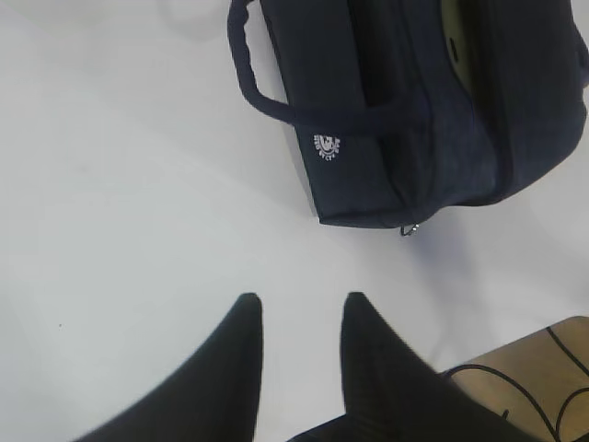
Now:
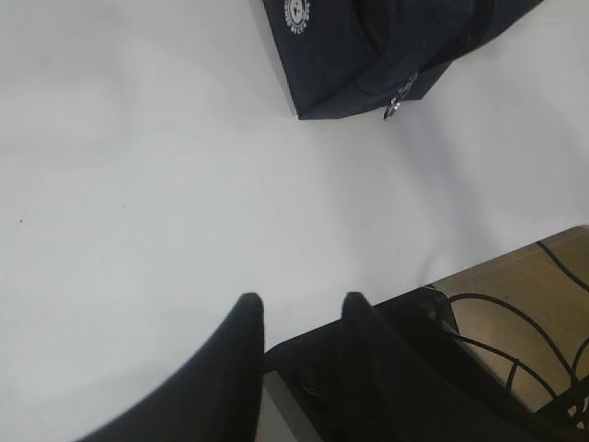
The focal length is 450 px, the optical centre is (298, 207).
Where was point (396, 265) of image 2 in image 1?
hidden
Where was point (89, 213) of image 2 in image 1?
[103, 321]
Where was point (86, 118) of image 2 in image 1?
[103, 230]
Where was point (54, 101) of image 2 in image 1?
[73, 215]
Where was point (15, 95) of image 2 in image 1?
[35, 209]
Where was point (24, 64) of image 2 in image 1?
[44, 180]
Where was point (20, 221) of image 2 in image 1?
[38, 331]
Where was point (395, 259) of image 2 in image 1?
hidden
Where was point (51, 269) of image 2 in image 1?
[66, 376]
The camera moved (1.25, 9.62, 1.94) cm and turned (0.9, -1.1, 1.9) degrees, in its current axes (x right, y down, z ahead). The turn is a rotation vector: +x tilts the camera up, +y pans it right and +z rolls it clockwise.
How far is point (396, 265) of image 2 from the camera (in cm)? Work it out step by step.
Match in image 1: hidden, so can't triangulate
Depth by eye ≈ 38.3 cm
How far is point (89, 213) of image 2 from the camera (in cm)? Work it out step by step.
Match in image 1: (103, 321)
Lens distortion: small
With the camera's turn undone = (103, 321) rotated by (-0.9, 1.1, -1.9) degrees = (116, 334)
Parallax in y = 334 - 213 = 121 px
Pixels from centre = 334 - 207 = 127 px
Depth = (focal length · move down - pixels from centre · move ahead) / parallax = (450 · 9.62 - 127 · 1.94) / 121 = (4329 - 246.38) / 121 = 4082.62 / 121 = 33.7 cm
